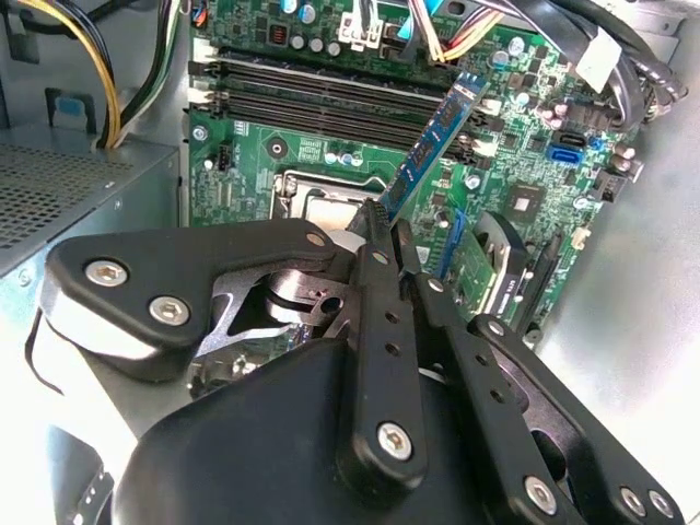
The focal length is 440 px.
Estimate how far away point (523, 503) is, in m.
0.064
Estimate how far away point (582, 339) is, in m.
0.265
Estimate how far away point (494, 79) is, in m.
0.224
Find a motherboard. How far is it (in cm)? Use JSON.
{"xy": [310, 112], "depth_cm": 23.0}
